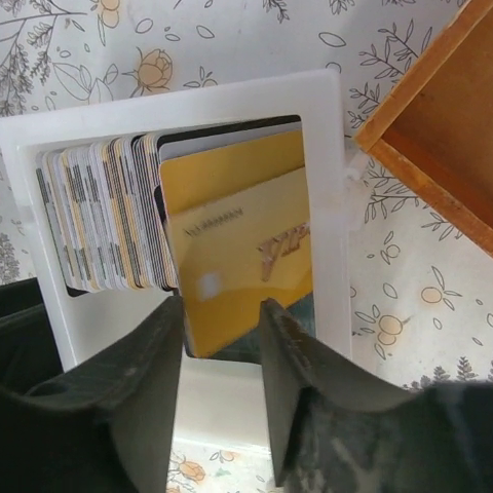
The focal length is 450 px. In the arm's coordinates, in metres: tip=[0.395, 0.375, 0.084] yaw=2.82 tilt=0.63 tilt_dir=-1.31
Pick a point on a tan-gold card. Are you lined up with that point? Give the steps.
Tan-gold card: at (240, 236)
Going straight down, the gripper lands at: (228, 297)
Error right in the image ≈ 0.003 m
Error up in the image ≈ 0.021 m
Image right, in the arm's axes = (cos(yaw), sin(yaw)) = (cos(2.82), sin(2.82)) = (-0.949, 0.316)
Image up, in the arm's axes = (-sin(yaw), cos(yaw)) = (-0.316, -0.949)
Move = error right × image right + error up × image up = 0.003 × (-0.949, 0.316) + 0.021 × (-0.316, -0.949) = (-0.009, -0.019) m
Goal = tip + move = (0.395, 0.375) + (-0.009, -0.019) = (0.386, 0.356) m
Length of the move = √((-0.009)² + (-0.019)²) = 0.021 m
Lined up (within 0.02 m)? 0.021 ≥ 0.02, so no
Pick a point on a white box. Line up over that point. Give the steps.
White box: at (14, 185)
Going straight down, the gripper lands at: (228, 297)
Error right in the image ≈ -0.081 m
Error up in the image ≈ 0.036 m
Image right, in the arm's axes = (cos(yaw), sin(yaw)) = (cos(2.82), sin(2.82)) = (-0.949, 0.316)
Image up, in the arm's axes = (-sin(yaw), cos(yaw)) = (-0.316, -0.949)
Move = error right × image right + error up × image up = -0.081 × (-0.949, 0.316) + 0.036 × (-0.316, -0.949) = (0.065, -0.060) m
Goal = tip + move = (0.395, 0.375) + (0.065, -0.060) = (0.460, 0.315) m
Length of the move = √(0.065² + (-0.060)²) = 0.088 m
Lined up already (within 0.02 m)? 0.088 ≥ 0.02, so no
